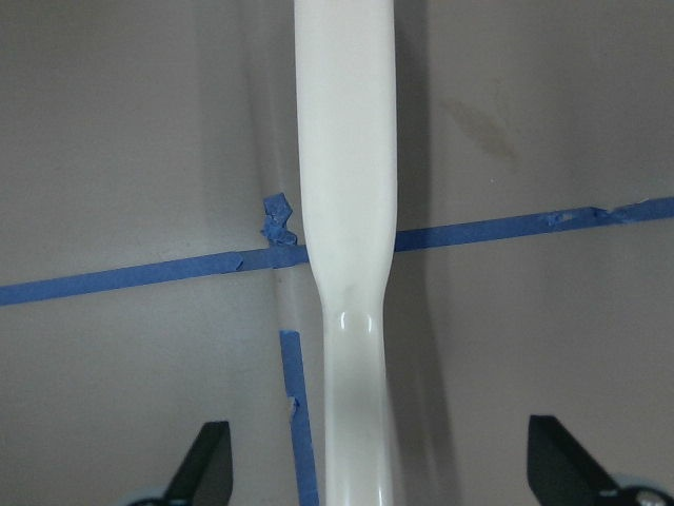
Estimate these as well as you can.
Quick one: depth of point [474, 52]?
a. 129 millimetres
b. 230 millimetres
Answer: b
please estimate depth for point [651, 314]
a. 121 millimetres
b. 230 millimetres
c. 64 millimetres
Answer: b
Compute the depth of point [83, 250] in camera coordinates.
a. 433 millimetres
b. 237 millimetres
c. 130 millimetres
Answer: b
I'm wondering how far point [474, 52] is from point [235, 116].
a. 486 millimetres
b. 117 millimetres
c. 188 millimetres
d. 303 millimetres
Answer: b
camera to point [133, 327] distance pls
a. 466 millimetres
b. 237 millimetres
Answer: b
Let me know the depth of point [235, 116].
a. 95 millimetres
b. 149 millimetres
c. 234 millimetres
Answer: c
